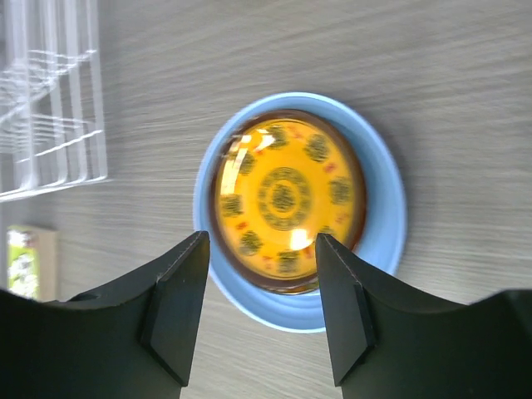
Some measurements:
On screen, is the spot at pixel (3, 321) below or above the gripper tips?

below

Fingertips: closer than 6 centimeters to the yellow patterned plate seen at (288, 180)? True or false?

false

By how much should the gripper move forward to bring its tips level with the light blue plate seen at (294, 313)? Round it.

2 centimeters

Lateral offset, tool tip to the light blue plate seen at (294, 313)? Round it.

right by 3 centimeters

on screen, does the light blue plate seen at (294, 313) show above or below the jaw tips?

below

